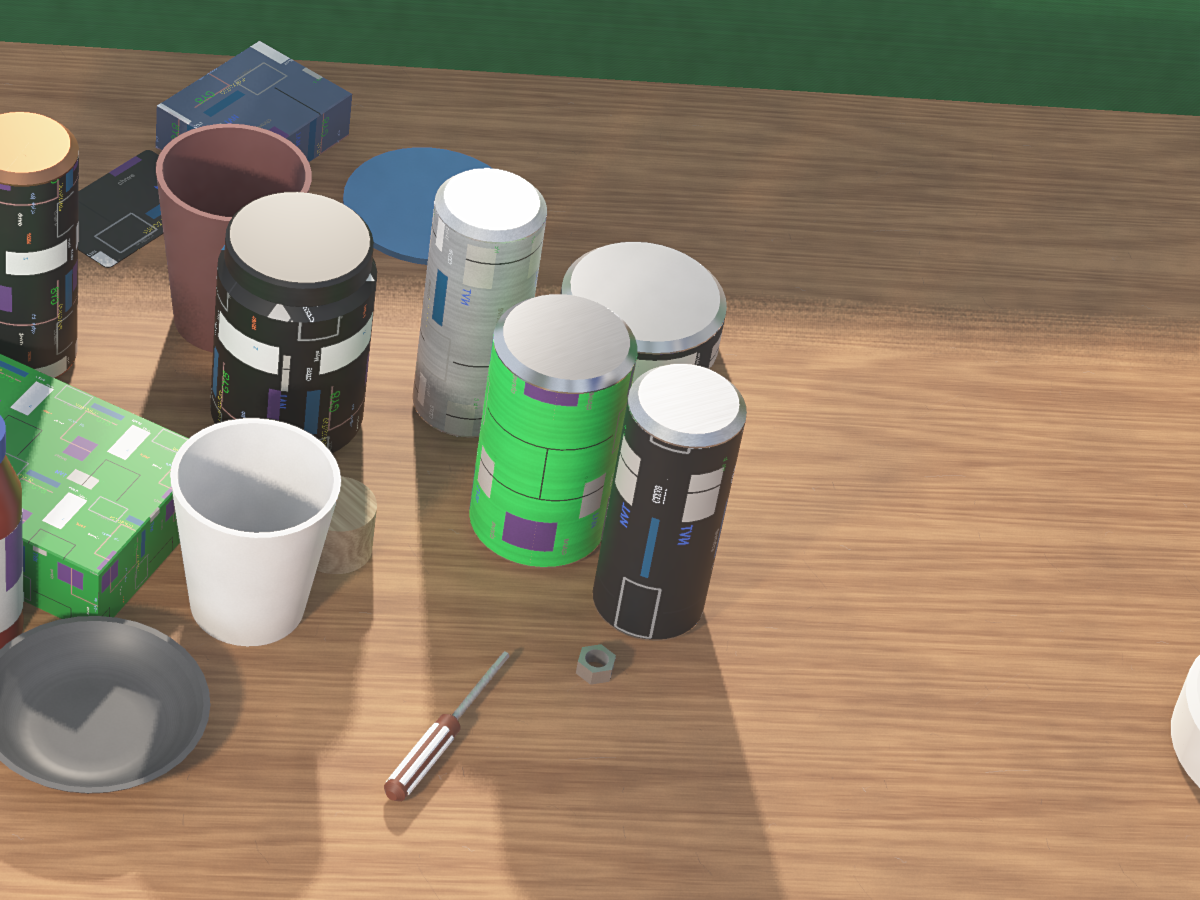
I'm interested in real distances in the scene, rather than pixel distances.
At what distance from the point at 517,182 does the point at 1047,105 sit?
69.8 centimetres

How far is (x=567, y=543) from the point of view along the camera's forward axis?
1394mm

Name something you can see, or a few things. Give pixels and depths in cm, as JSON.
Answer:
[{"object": "jar", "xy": [294, 316], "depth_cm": 136.7}, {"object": "screwdriver", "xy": [434, 742], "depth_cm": 130.7}]

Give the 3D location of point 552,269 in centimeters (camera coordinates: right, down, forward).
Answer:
(-2.5, -9.5, 156.7)

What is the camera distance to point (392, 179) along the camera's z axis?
62.88 inches

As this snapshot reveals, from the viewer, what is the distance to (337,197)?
5.206 feet

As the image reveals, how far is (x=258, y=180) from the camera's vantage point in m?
1.481

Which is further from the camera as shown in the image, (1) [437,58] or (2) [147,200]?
(1) [437,58]

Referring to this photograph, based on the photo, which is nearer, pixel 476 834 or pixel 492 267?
pixel 476 834

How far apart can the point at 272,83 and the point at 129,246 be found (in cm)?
13.2

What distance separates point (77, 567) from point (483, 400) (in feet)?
0.754

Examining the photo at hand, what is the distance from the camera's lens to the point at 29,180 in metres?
1.361

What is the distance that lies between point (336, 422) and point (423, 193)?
0.694 feet

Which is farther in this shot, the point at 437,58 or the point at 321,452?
the point at 437,58

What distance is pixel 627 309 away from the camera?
149.7 cm

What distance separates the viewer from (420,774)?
129.7 centimetres

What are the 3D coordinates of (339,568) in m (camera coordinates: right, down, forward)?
(-0.122, 0.055, 1.386)

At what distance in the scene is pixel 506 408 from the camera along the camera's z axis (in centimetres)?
134.5
